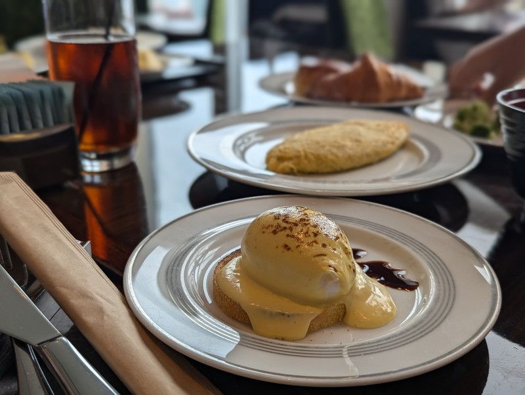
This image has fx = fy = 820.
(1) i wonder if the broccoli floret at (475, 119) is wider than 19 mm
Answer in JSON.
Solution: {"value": true}
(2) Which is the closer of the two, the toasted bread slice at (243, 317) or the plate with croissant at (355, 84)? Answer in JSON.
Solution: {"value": "toasted bread slice"}
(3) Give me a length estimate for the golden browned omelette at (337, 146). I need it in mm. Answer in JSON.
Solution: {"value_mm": 123}
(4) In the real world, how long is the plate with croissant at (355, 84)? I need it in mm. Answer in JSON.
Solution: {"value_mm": 210}
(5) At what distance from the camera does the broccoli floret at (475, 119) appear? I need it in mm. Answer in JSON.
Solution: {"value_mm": 788}
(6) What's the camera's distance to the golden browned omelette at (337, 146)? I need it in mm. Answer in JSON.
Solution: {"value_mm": 691}
